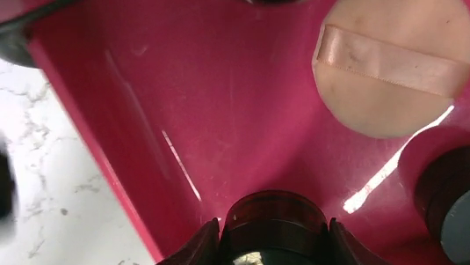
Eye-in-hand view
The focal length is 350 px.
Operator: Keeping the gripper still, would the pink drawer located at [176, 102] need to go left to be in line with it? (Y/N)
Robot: N
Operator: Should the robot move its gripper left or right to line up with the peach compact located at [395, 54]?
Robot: right
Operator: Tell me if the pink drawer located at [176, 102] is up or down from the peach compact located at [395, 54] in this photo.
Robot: down
